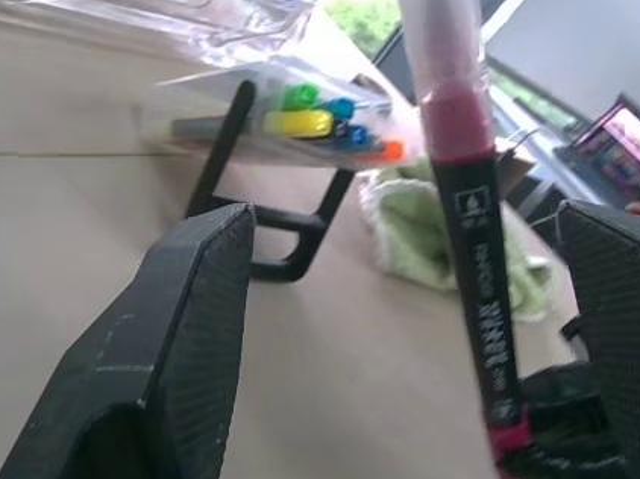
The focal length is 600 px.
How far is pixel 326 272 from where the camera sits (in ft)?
1.18

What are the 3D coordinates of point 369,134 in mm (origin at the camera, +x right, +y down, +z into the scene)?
(22, -46, 262)

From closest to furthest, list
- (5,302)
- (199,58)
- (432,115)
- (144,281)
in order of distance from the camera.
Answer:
1. (144,281)
2. (432,115)
3. (5,302)
4. (199,58)

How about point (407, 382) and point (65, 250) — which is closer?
point (65, 250)

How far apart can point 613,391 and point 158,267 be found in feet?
0.20

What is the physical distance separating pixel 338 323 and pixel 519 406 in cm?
18.9

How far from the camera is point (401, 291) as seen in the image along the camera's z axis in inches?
15.59

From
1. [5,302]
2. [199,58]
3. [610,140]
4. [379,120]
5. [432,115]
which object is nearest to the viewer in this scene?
[432,115]

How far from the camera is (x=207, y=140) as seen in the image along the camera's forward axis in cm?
29.3

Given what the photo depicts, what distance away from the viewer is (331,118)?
0.25 m

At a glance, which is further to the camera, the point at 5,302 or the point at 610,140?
the point at 610,140

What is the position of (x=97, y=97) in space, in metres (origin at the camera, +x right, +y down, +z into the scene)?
(-0.124, -0.080, 0.340)

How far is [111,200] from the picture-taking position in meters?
0.29

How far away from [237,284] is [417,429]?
236 mm

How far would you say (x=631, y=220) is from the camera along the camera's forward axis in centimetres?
8.6

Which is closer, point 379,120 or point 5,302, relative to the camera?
point 5,302

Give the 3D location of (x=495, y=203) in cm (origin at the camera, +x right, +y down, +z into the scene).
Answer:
(3.8, -0.8, 12.9)

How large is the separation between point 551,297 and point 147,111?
0.41 m

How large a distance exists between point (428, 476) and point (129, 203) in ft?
0.62

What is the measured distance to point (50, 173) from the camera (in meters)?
0.28

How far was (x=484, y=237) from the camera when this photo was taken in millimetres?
131

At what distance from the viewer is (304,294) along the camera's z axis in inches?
12.95

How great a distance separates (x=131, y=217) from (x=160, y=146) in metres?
0.07
